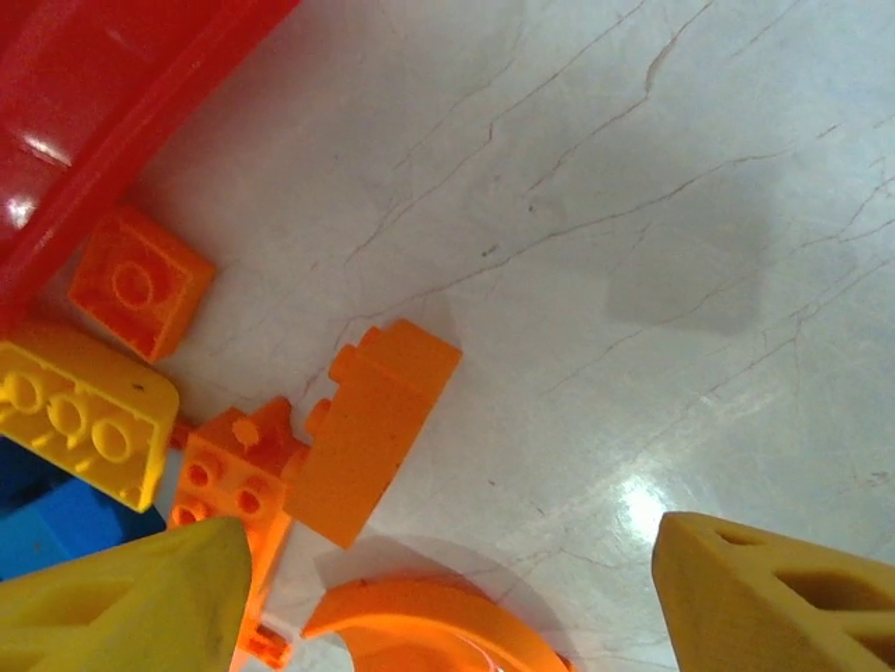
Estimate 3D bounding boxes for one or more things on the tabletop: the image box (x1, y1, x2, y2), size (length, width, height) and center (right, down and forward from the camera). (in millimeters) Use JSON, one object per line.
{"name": "orange toy brick", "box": [285, 321, 461, 547], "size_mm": [51, 25, 28], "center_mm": [-20, 22, 141]}

